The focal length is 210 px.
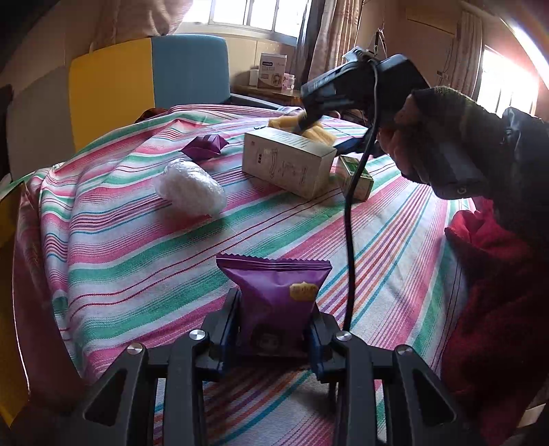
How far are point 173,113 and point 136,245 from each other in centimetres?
31.0

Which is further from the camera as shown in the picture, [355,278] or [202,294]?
[355,278]

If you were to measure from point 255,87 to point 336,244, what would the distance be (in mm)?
1235

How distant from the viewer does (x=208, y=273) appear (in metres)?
0.135

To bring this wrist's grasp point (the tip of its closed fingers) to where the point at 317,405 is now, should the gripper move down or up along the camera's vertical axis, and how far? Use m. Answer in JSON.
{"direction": "down", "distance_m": 0.051}

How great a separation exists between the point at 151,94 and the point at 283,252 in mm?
894

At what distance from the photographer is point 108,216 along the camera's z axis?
15.5 cm

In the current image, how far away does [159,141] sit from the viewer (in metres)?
0.277

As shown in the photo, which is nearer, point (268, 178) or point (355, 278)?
point (355, 278)

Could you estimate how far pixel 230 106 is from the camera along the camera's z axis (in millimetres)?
451

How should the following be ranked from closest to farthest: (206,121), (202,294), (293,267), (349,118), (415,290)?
(293,267), (202,294), (415,290), (206,121), (349,118)

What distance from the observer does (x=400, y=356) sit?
0.058 metres

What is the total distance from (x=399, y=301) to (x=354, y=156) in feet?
0.999

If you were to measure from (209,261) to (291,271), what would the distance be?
72mm

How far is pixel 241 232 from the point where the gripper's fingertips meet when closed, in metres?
0.060

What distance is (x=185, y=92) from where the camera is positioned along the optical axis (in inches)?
27.21

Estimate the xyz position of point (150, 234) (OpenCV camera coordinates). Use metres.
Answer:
(-0.096, -0.004, 0.151)

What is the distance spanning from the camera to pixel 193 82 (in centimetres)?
68.5

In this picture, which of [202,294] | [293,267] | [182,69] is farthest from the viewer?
[182,69]

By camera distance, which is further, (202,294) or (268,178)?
(268,178)

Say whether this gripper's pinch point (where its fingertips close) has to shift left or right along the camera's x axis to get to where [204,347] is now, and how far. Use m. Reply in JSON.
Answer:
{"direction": "left", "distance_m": 0.025}

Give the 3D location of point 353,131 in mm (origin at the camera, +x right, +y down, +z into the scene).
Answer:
(249, -322, 534)

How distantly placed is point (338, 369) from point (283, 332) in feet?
0.107

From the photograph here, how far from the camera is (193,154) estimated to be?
0.819 feet

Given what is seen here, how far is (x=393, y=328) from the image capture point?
4.66 inches

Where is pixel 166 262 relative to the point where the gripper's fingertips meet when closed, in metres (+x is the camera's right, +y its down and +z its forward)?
(-0.072, -0.018, 0.004)

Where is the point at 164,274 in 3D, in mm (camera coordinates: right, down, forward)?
(-70, 23, 127)
